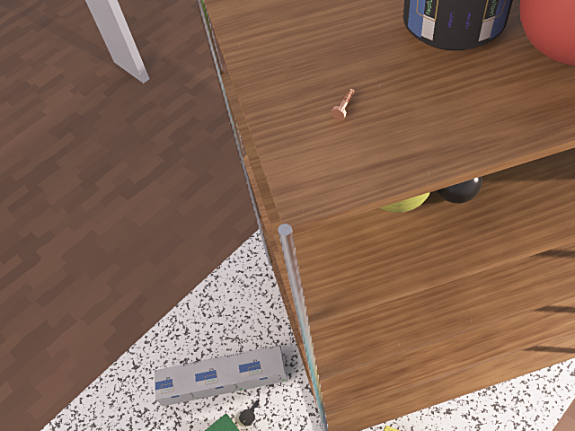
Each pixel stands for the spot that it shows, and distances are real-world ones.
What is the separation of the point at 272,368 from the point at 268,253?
19.7cm

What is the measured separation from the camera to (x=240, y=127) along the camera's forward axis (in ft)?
1.89

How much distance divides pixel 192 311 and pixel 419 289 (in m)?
0.57

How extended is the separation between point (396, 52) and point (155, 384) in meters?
0.65

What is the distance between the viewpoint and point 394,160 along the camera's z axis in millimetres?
349

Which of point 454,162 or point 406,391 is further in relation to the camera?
point 406,391

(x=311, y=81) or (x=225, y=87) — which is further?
(x=225, y=87)

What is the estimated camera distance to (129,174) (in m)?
2.07

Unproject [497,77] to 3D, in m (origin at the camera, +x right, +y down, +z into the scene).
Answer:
(0.140, -0.092, 0.378)

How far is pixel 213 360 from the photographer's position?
0.86m

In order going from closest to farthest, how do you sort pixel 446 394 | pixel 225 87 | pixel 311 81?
1. pixel 311 81
2. pixel 225 87
3. pixel 446 394

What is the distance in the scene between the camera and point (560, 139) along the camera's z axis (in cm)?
34.5

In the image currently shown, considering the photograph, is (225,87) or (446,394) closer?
(225,87)

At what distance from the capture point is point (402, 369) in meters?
0.71

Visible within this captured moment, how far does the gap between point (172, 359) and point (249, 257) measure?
0.715 ft

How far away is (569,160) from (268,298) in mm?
563

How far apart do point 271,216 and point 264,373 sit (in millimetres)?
410

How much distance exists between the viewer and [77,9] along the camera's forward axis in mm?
2654

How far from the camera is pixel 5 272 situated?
6.205 ft

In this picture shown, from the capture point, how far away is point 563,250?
622mm

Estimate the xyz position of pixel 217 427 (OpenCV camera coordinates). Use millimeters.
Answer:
(-100, 306, 815)

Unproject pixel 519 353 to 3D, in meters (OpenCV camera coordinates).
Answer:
(0.352, 0.209, 0.855)

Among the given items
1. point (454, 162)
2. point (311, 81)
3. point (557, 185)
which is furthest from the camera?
point (557, 185)
